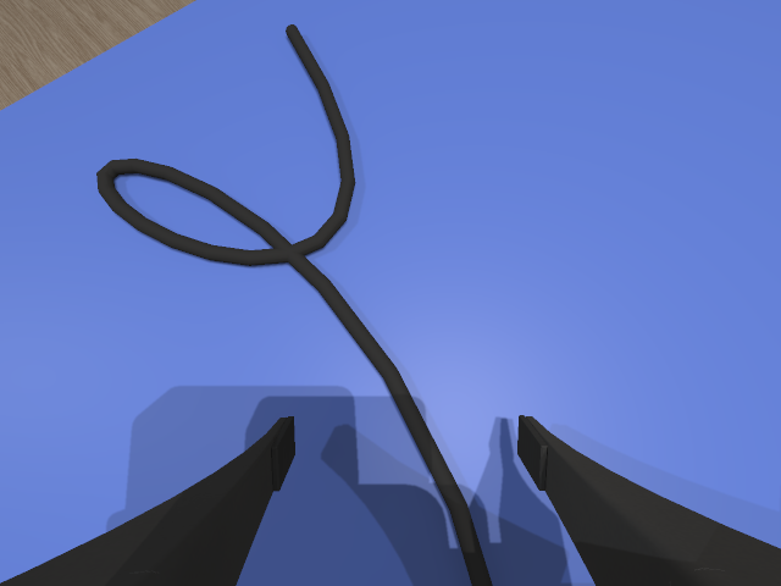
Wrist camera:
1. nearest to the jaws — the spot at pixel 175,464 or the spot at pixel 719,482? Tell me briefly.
The spot at pixel 175,464.
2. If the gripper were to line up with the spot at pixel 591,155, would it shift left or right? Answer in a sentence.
I'd say right.
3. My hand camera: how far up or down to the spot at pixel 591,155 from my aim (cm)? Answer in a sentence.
Moving 9.4 centimetres up aligns it.
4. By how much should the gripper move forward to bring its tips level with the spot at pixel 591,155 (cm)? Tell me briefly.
Estimated 6.2 centimetres.
